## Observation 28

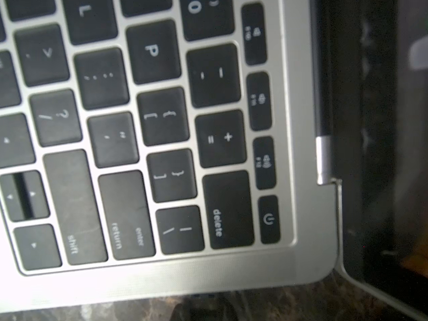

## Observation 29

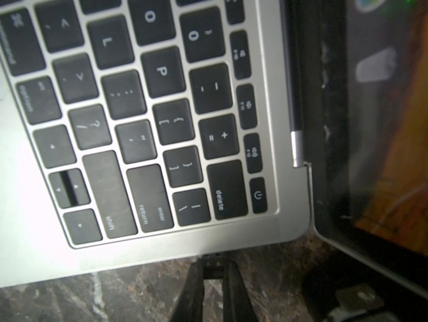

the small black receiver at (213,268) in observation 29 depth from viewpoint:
9.4 centimetres.
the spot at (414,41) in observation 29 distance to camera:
7.3 centimetres.
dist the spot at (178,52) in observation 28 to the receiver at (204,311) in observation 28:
9.4 centimetres.
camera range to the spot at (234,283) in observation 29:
7.2 centimetres.
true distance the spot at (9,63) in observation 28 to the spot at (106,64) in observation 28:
3.3 centimetres.
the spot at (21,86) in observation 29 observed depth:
7.2 centimetres.
